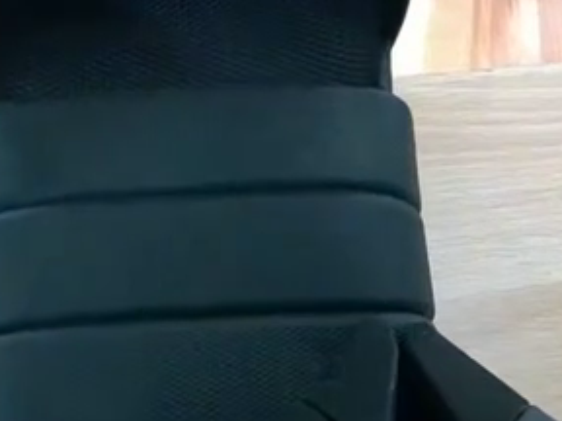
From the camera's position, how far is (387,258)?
0.334 feet

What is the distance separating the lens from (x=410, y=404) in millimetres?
86

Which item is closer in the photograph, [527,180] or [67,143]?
[67,143]

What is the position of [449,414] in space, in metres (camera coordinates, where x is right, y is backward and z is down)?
(0.020, -0.071, 0.024)

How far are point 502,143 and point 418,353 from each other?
0.315ft

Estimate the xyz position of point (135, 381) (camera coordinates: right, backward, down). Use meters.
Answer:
(-0.021, -0.094, 0.025)

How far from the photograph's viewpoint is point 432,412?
0.078m

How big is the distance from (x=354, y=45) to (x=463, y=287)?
6.2cm

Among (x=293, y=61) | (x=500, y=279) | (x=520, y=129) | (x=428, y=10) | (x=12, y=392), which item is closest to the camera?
(x=12, y=392)

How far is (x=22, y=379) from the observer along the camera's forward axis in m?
0.095

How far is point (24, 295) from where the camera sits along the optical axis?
10.0 cm

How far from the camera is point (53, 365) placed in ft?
0.313

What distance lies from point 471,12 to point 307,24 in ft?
1.204

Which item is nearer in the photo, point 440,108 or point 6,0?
point 6,0

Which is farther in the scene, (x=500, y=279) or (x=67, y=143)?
(x=500, y=279)

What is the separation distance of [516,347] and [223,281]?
7.2cm

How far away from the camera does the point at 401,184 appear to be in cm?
11.0

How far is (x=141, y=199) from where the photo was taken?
0.105 meters

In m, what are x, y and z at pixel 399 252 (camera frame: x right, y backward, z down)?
(0.020, -0.104, 0.007)

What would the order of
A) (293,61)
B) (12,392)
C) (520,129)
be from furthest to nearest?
(520,129), (293,61), (12,392)

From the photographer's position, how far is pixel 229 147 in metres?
0.108

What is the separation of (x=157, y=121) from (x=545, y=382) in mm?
94

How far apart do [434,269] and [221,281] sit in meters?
0.065
